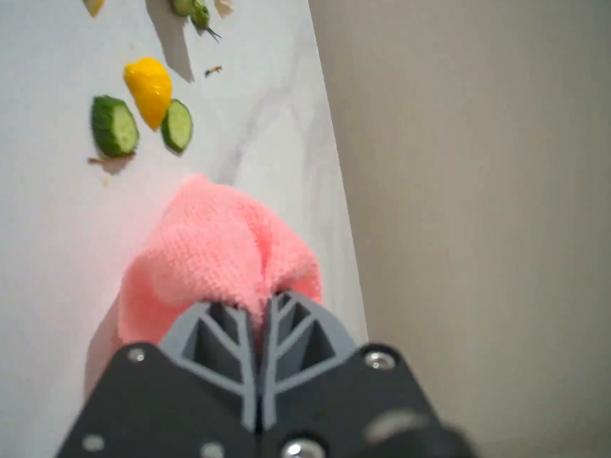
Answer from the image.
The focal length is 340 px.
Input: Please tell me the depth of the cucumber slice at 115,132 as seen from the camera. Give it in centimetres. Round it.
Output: 15
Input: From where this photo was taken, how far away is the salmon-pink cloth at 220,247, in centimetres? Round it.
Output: 11
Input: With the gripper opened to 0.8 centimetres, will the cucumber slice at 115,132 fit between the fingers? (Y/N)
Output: N
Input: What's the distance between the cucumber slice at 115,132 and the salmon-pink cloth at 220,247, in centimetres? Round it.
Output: 8
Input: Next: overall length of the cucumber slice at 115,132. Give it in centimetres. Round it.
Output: 3
